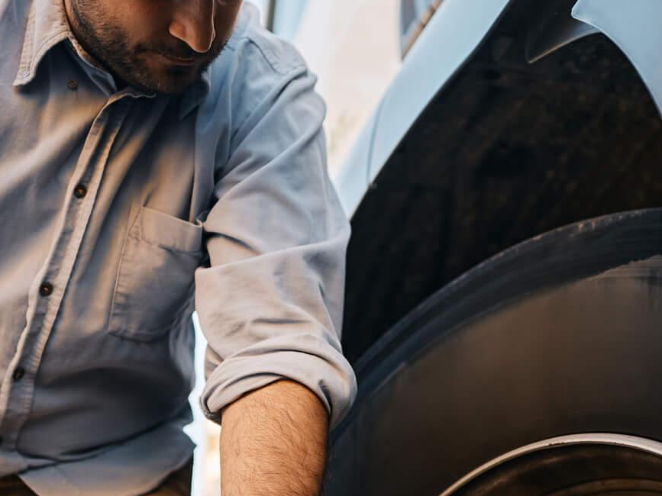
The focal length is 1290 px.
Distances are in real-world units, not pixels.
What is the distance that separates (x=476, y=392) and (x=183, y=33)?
22.0 inches

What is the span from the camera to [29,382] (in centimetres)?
159

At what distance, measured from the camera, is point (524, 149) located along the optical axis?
1544mm

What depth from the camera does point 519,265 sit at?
1.38 m

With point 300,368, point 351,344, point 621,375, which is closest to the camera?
point 621,375

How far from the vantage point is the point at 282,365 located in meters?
1.43

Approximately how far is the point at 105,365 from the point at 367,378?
33 centimetres

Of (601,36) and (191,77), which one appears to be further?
(191,77)

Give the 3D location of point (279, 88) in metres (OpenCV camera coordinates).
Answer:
(-0.07, -0.22, 1.79)

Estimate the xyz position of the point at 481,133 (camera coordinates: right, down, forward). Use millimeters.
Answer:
(180, -136, 1535)

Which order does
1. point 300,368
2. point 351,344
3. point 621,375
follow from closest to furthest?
point 621,375 < point 300,368 < point 351,344

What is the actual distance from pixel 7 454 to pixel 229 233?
1.27 ft

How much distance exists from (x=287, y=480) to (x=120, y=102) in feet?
1.80

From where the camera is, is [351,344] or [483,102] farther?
[351,344]

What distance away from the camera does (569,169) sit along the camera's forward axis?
155 cm

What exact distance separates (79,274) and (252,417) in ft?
1.02

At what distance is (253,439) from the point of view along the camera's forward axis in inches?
55.9

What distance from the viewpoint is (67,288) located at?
5.20 feet

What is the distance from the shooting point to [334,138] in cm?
240

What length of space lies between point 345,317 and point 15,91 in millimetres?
523

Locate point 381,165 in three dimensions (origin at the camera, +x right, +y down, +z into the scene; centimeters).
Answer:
(6, -10, 162)

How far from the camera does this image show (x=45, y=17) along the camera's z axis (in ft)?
5.45
